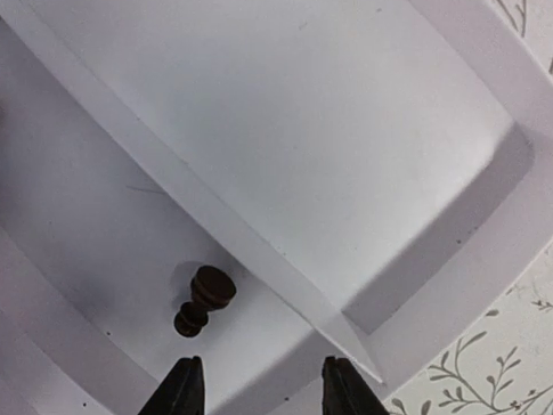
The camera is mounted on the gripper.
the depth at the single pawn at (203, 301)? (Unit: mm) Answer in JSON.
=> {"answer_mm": 133}
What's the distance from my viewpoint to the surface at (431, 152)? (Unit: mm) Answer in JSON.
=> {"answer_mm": 131}
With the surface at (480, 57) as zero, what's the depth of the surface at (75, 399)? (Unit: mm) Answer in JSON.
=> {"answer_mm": 45}
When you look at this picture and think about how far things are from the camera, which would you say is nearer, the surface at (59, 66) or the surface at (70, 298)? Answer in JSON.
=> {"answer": "surface at (59, 66)"}
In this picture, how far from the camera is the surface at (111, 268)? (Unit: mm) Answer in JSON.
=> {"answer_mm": 143}
